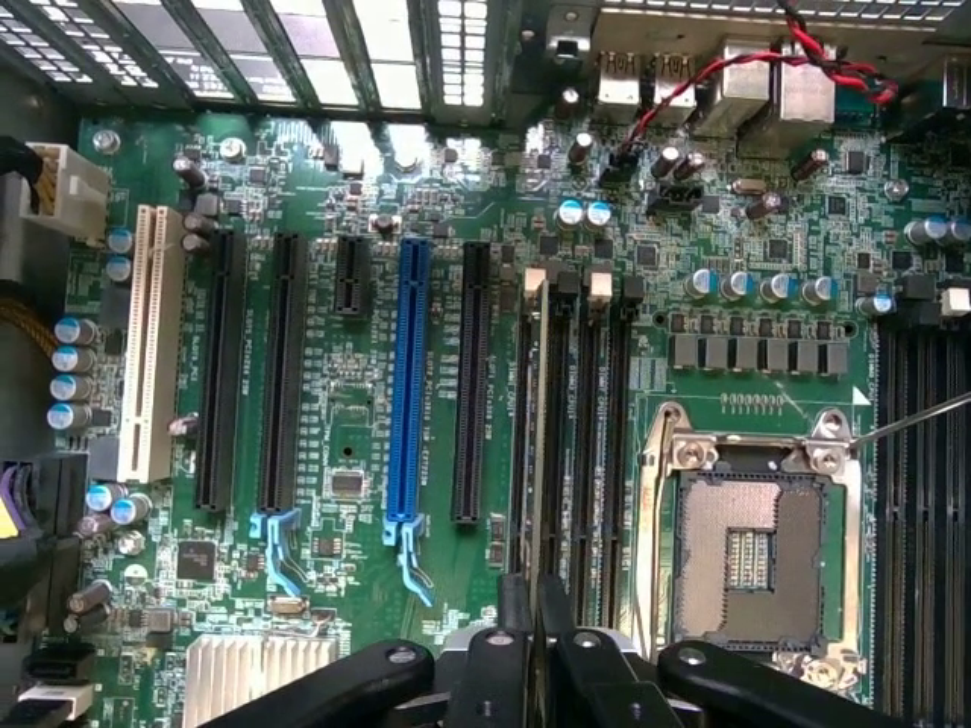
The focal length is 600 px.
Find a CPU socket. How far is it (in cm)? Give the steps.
Position in the image: (751, 549)
Endpoints: (636, 534), (861, 543)
Size in pixels = sqrt((861 - 636)^2 + (543 - 534)^2) = 225 px
True size ≈ 7.8 cm
Depth = focal length * true size / size in pixels = 600 * 7.8 / 225 = 20.8 cm
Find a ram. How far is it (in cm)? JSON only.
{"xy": [536, 410], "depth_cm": 18.5}
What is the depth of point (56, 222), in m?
0.179
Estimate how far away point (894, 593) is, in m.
0.201
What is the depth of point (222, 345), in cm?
19.0
